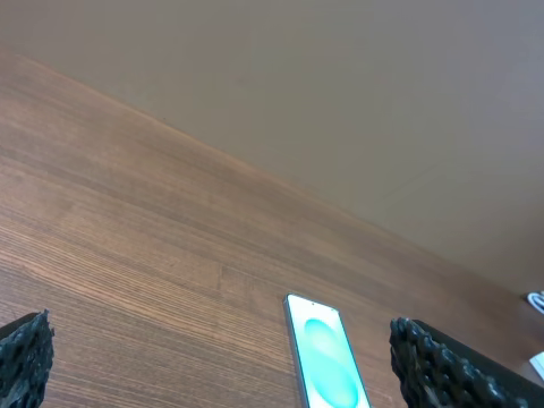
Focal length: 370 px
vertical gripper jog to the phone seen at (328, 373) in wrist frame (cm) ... 21.2 down
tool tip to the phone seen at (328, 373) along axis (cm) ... 16.1
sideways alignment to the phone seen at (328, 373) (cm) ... 9.0 right
